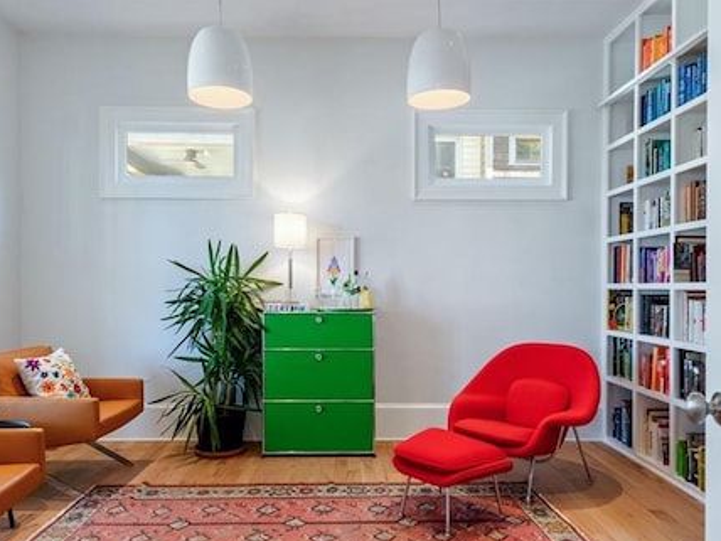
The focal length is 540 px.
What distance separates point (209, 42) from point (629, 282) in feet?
10.4

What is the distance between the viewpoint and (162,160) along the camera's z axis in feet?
14.0

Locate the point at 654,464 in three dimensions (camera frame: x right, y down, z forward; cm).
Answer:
(192, 127, 356)

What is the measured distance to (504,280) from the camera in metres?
4.34

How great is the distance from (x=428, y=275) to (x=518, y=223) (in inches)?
32.2

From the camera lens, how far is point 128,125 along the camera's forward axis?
4.21 m

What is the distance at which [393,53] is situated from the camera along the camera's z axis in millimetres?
4347

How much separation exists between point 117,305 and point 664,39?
13.9 ft

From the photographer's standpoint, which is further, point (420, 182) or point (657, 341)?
point (420, 182)

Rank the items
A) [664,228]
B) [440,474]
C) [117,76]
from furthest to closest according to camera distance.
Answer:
[117,76]
[664,228]
[440,474]

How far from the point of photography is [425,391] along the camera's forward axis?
4261 millimetres

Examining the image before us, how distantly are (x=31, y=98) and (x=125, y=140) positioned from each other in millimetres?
783

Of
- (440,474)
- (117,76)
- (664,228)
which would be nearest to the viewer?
(440,474)

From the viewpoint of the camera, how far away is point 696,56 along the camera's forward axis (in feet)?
11.3

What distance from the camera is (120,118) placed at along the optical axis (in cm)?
420

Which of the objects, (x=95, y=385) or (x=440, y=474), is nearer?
(x=440, y=474)

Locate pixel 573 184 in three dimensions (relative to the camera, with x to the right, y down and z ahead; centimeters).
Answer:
(167, -67, 440)

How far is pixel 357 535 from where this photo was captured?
2.52 meters

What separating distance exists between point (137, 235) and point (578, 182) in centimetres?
350

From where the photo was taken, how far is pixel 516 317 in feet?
14.2

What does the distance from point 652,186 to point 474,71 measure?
1594mm

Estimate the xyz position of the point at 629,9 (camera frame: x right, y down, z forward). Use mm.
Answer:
(1860, -1807, 3983)

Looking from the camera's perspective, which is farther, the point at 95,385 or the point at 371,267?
the point at 371,267
